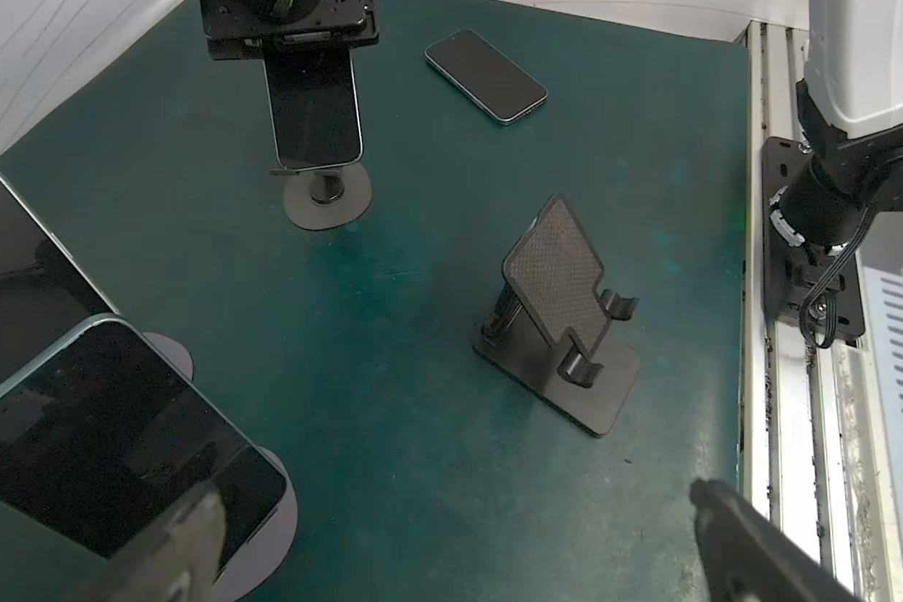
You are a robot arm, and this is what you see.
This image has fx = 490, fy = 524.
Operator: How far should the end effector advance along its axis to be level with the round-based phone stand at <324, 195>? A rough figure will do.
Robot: Approximately 36 centimetres.
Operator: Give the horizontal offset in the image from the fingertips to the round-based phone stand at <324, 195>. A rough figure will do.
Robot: For the round-based phone stand at <324, 195>: 13 centimetres to the left.
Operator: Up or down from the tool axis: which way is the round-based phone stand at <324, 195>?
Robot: For pointing at the round-based phone stand at <324, 195>, the required vertical shift in the tool frame is down.
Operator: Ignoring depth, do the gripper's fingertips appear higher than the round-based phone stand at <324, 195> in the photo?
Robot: No.
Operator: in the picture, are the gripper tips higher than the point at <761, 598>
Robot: Yes.
